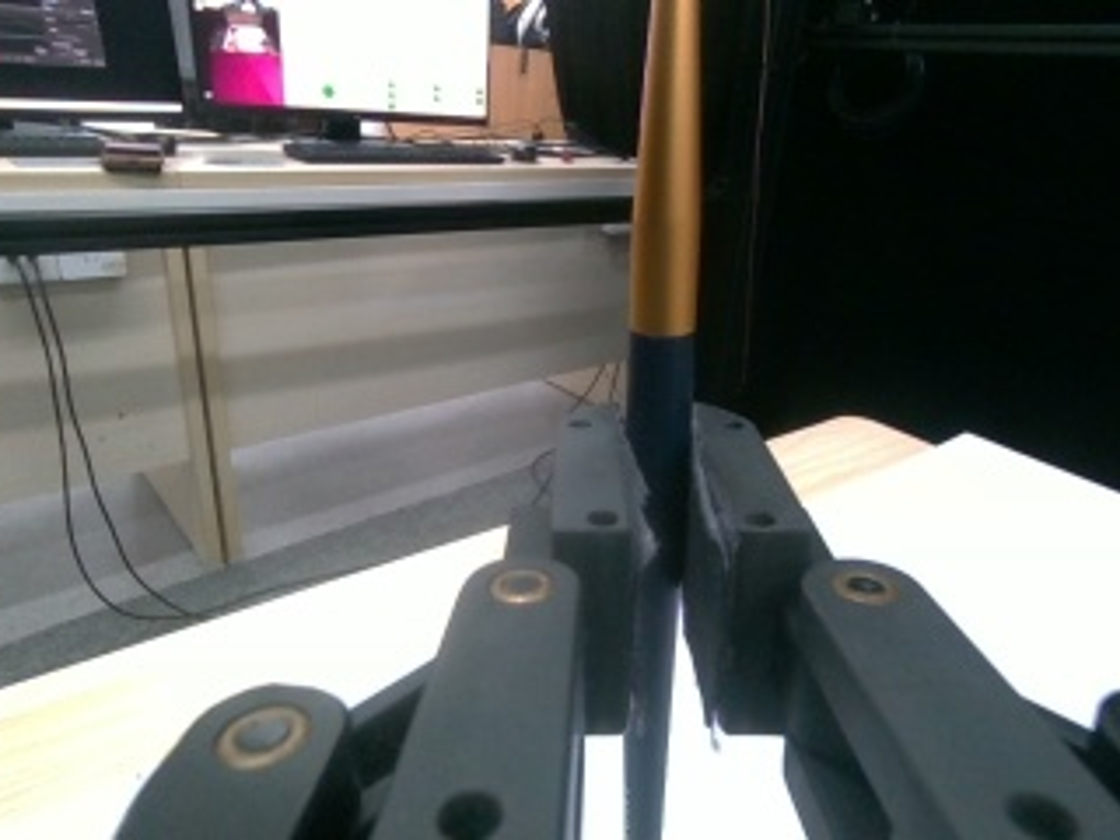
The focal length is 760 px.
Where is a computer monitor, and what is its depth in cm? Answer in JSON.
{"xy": [316, 64], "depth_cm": 148.6}
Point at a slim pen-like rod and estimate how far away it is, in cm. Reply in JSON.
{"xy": [666, 190], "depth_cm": 9.1}
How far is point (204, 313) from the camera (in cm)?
126.7
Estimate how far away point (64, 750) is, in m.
0.288
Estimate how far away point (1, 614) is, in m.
1.230
